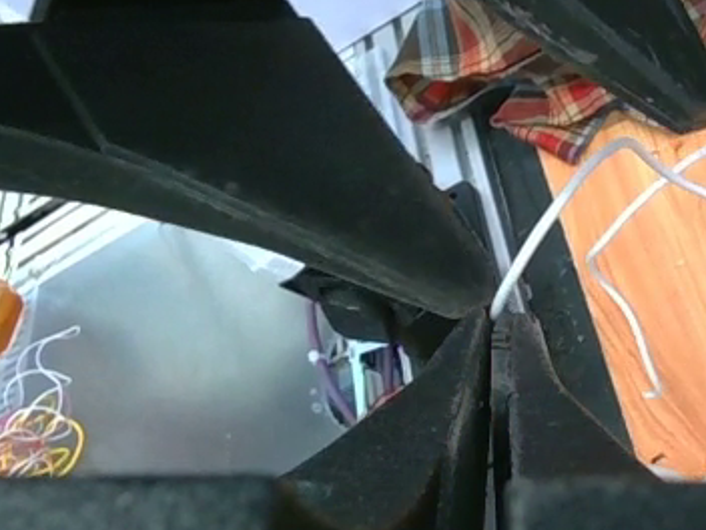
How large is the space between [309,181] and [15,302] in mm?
774

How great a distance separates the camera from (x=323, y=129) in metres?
0.164

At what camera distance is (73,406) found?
30.33 inches

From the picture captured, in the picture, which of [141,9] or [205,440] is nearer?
[141,9]

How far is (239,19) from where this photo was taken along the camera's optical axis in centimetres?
17.2

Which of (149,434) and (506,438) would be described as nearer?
(506,438)

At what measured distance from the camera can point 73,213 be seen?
0.909m

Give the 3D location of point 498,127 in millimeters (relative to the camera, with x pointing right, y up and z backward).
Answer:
(100, 94, -580)

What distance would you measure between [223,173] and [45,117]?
2.7 cm

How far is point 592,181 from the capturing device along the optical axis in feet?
1.745

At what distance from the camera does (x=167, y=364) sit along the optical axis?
0.719m

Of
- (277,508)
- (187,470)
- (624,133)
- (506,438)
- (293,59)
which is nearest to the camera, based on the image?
(277,508)

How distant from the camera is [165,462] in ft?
2.188

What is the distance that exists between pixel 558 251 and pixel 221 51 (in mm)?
400

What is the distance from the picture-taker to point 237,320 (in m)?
0.689

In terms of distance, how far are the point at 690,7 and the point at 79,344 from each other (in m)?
0.582

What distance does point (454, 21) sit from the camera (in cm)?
60.6

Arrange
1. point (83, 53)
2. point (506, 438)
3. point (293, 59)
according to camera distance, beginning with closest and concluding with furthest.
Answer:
point (506, 438) < point (83, 53) < point (293, 59)

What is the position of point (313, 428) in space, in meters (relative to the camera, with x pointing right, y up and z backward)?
(-0.022, -0.107, -0.592)

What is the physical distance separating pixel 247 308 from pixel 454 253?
0.536 meters

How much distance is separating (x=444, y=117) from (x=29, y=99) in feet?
1.713

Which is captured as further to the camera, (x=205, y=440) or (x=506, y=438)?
(x=205, y=440)

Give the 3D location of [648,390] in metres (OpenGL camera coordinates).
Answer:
(0.159, -0.068, -0.449)
